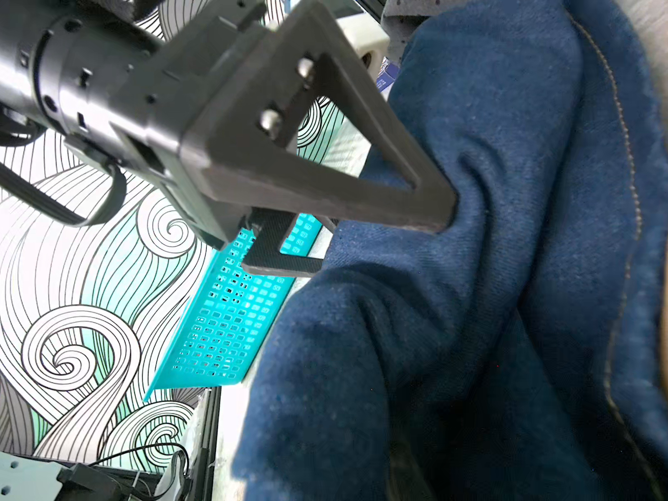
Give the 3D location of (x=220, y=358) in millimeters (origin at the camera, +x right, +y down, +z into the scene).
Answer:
(-156, 138, 383)

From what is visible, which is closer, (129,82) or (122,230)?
(129,82)

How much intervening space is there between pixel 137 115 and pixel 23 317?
0.65 meters

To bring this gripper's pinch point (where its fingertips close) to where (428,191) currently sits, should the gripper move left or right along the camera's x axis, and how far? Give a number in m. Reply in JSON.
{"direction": "right", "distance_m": 0.032}

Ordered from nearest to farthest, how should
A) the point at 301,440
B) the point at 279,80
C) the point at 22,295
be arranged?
the point at 301,440, the point at 279,80, the point at 22,295

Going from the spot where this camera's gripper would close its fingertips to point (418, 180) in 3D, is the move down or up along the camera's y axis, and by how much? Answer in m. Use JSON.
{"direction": "up", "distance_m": 0.072}

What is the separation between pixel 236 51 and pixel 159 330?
62.5 centimetres

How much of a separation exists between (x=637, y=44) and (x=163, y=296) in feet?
2.18

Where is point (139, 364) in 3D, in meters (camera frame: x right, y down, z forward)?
(-0.400, 0.218, 0.573)

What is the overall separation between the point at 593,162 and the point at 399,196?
0.07 meters

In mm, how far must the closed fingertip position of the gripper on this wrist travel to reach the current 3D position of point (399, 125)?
94

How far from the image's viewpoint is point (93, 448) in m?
0.57

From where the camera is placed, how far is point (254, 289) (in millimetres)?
373

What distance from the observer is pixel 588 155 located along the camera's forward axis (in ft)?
0.34

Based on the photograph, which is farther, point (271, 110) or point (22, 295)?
point (22, 295)

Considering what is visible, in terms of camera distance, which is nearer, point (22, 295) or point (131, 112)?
point (131, 112)

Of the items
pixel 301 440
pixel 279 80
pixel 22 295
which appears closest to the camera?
pixel 301 440

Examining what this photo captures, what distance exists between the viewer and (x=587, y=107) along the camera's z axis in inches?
4.36

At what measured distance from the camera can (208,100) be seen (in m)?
0.08

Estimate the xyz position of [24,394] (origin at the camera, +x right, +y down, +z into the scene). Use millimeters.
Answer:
(-568, 246, 509)

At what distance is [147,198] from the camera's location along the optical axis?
511 millimetres

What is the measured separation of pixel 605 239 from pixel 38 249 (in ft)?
2.29

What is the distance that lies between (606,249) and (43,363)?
0.77 metres

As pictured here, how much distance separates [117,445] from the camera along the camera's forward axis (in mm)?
590

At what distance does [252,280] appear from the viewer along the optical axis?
0.37 meters

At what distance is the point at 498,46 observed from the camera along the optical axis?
0.11 metres

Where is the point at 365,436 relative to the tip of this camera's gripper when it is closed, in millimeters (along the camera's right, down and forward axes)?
(8, -10, -29)
